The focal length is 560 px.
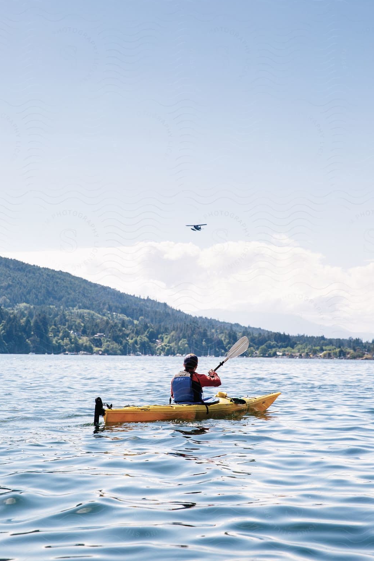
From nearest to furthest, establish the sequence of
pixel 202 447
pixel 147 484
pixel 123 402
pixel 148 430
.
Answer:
pixel 147 484, pixel 202 447, pixel 148 430, pixel 123 402

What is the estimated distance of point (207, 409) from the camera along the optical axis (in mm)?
15199

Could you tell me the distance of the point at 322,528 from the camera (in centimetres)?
629

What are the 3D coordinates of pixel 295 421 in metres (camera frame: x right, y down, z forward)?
(3.06, 3.99, 15.89)

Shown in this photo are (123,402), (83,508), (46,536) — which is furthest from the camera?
(123,402)

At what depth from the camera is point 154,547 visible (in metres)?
5.62

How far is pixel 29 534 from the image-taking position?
232 inches

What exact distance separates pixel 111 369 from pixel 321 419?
158ft

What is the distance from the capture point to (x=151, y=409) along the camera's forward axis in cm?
1450

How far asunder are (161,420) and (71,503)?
299 inches

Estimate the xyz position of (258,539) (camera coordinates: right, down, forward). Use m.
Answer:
(0.75, 2.73, 5.91)

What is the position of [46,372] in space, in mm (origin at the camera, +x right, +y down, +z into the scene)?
(-12807, 8460, 51058)

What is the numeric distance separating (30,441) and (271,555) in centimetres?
788

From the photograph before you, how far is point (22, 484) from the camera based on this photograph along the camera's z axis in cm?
810

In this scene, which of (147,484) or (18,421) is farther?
(18,421)

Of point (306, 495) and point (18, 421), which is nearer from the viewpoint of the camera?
point (306, 495)

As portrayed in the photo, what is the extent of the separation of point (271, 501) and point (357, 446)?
17.1 feet

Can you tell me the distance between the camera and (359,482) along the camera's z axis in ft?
28.0

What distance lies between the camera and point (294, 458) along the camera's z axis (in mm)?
10363

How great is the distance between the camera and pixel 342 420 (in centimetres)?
1621

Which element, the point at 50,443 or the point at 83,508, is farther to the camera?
the point at 50,443

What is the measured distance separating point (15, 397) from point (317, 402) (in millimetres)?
12397

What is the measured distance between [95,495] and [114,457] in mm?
2817
